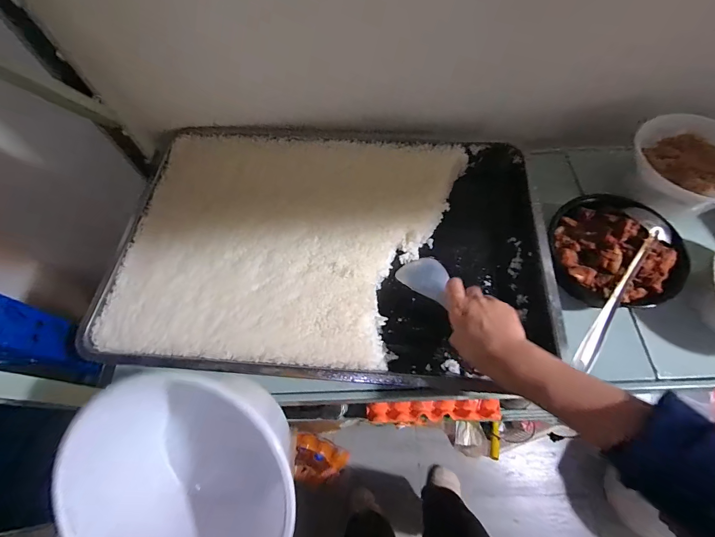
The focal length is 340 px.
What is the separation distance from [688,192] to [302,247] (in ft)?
1.824

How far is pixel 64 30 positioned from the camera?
41.7 centimetres

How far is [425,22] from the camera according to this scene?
56.1 centimetres

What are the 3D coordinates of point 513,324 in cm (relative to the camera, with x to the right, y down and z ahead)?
(16.5, 5.9, 35.0)

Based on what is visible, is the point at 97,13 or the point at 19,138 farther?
the point at 19,138

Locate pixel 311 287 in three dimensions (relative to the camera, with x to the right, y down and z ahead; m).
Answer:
(-0.059, 0.025, 0.440)

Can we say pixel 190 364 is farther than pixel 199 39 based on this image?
No

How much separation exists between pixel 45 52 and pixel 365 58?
0.442 meters

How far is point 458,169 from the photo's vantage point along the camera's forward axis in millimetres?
540

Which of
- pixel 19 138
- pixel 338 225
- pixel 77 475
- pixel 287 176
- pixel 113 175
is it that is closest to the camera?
pixel 77 475

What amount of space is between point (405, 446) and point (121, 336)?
1186mm

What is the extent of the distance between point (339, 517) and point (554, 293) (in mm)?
1250

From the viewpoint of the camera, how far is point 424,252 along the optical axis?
0.507m

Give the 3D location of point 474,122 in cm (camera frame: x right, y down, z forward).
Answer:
(21.5, -26.8, 61.3)

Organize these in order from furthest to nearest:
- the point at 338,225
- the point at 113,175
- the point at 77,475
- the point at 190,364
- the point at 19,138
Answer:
the point at 113,175 → the point at 19,138 → the point at 338,225 → the point at 190,364 → the point at 77,475

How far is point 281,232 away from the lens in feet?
1.589

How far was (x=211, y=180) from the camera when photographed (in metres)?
0.531

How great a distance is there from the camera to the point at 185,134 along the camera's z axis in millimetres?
567

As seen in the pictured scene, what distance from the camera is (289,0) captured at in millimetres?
533

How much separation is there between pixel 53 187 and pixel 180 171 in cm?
67.1

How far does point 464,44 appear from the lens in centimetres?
56.9

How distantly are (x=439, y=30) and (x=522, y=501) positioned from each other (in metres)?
1.538
